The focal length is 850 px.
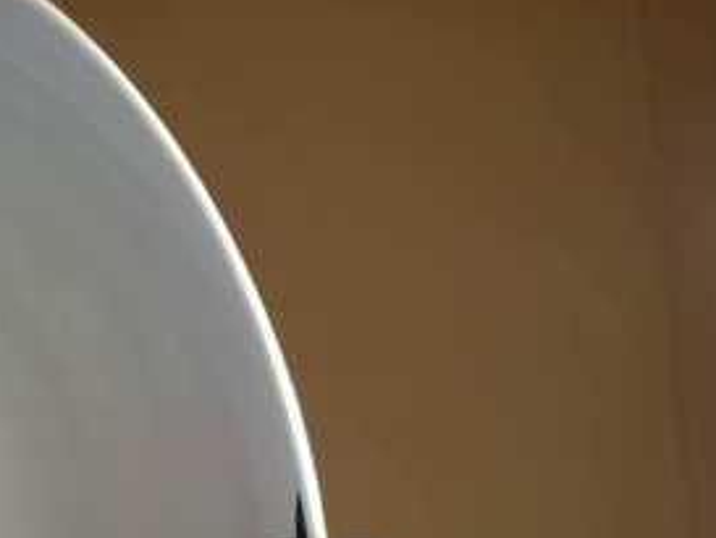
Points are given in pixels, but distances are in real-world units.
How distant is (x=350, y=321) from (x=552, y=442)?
203 mm

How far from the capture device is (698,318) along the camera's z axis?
74.7cm

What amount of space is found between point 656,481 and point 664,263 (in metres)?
0.189

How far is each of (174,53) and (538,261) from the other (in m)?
0.354

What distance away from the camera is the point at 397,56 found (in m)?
0.728

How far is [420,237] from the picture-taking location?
72.5cm

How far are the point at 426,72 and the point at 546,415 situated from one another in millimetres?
311

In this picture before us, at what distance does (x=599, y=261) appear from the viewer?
2.432 feet

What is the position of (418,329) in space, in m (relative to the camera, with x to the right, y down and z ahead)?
(0.050, 0.051, 0.723)

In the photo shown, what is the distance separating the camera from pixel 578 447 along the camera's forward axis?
73.7cm

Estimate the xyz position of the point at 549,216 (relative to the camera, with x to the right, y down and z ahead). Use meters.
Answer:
(0.163, -0.045, 0.738)

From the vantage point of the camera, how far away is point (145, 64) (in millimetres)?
703

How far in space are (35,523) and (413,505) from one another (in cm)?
63.7

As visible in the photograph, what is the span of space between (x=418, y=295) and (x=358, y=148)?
0.134 meters

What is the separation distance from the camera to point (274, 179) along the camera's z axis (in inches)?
28.00

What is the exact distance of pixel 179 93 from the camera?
0.705 m

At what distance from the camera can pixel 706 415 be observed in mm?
746

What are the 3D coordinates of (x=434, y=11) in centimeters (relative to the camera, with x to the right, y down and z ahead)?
(6.4, -21.9, 73.2)
